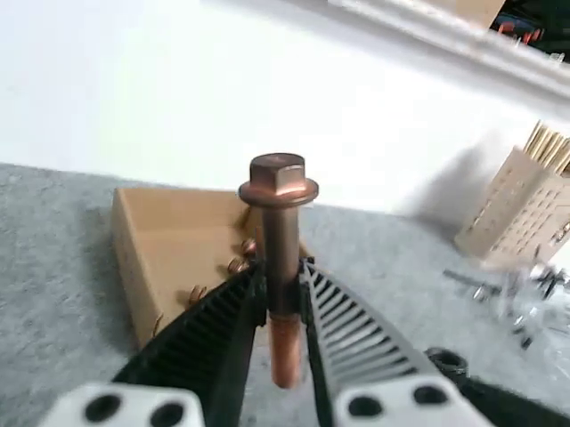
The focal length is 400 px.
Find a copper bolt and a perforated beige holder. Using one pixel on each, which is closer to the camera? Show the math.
Copper bolt: pixel (278, 187), depth ≈ 10.8 cm
Perforated beige holder: pixel (521, 218), depth ≈ 59.1 cm
Depths: 10.8 < 59.1
Closer: copper bolt
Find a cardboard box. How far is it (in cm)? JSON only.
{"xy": [176, 237], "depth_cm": 40.1}
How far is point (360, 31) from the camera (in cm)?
45.2
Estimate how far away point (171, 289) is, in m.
0.340
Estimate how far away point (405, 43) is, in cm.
47.8
